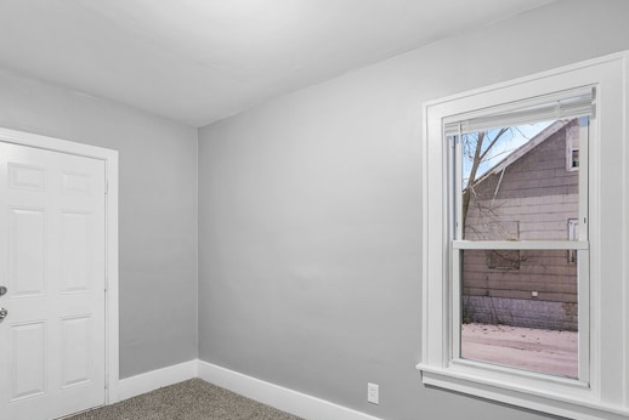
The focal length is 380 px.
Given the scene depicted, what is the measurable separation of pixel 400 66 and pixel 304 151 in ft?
3.00

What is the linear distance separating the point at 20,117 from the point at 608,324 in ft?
12.2

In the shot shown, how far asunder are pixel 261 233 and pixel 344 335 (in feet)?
3.59

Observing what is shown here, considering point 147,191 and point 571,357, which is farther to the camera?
point 147,191

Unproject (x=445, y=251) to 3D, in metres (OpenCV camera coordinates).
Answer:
(0.76, 0.25, 2.26)

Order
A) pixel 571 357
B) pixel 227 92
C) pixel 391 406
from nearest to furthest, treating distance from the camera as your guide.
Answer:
pixel 571 357
pixel 391 406
pixel 227 92

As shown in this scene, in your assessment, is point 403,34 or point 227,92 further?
point 227,92

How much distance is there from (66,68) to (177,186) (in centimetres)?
135

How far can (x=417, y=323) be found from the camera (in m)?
2.33

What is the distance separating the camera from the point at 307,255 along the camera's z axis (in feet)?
9.51

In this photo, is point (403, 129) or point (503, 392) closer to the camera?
point (503, 392)

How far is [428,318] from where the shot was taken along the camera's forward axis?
2.28 m

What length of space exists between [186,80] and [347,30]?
1.28 m

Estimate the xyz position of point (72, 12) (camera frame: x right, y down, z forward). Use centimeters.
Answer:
(-124, -101, 199)

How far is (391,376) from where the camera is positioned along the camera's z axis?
2.41 m

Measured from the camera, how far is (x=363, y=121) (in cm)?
262

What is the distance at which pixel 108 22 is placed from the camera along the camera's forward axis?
208cm

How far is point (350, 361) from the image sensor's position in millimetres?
2611

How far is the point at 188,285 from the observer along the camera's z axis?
12.1 ft

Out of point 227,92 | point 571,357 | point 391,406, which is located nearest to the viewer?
point 571,357

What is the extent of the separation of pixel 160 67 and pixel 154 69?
0.22 feet

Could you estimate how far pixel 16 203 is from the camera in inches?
103

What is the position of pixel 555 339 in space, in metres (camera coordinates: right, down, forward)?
(1.27, 0.68, 2.03)
